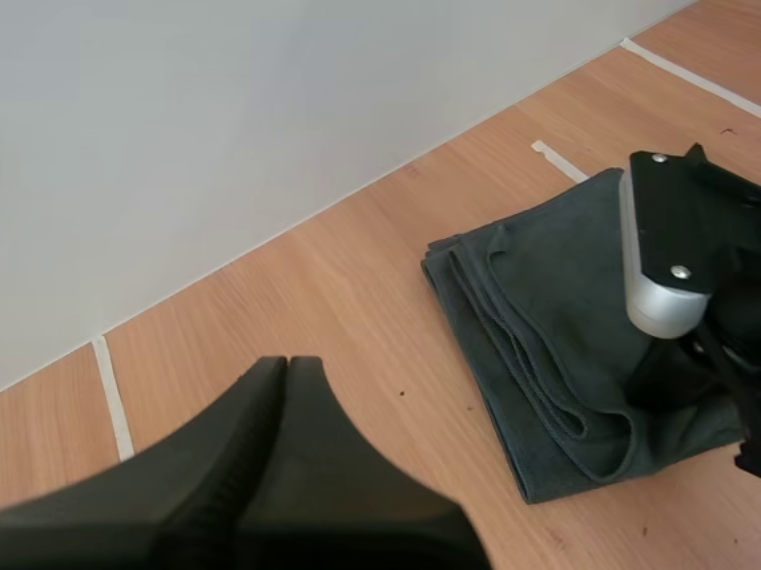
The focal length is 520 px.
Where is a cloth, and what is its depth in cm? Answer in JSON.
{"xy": [528, 287], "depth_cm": 39.2}
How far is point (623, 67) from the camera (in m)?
0.521
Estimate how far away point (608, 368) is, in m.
0.342
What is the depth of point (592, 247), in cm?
39.6
